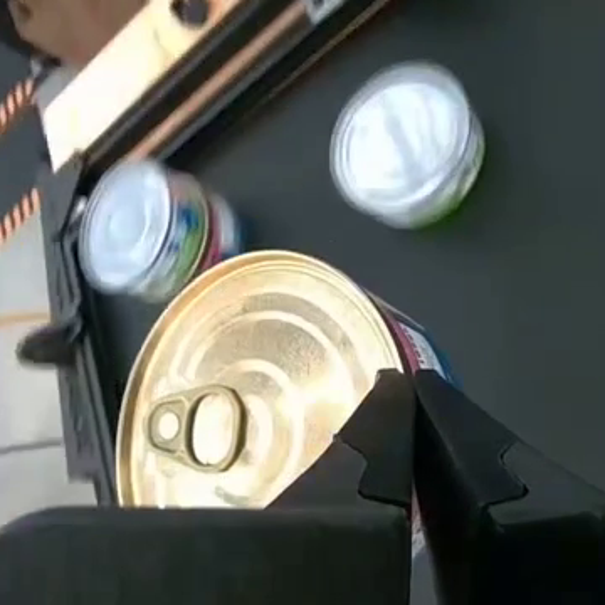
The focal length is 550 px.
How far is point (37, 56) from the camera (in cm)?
185.0
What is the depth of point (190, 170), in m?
0.426
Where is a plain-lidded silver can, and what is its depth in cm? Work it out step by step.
Pixel: (160, 229)
Edges: (144, 300), (176, 173)
Apparent size = sqrt((176 - 144)^2 + (300 - 173)^2) = 131 px
Real size: about 8.2 cm
Depth = focal length * real size / apparent size = 550 * 8.2 / 131 = 34.4 cm
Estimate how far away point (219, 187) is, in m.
0.408
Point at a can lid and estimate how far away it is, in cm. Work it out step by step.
Pixel: (130, 209)
Edges: (107, 292), (144, 162)
Apparent size = sqrt((144 - 107)^2 + (292 - 162)^2) = 135 px
Real size: about 8.5 cm
Depth = focal length * real size / apparent size = 550 * 8.5 / 135 = 34.6 cm
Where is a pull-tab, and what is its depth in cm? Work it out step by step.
Pixel: (172, 419)
Edges: (196, 389), (196, 468)
Apparent size = 468 - 389 = 79 px
Real size: about 1.9 cm
Depth = focal length * real size / apparent size = 550 * 1.9 / 79 = 13.2 cm
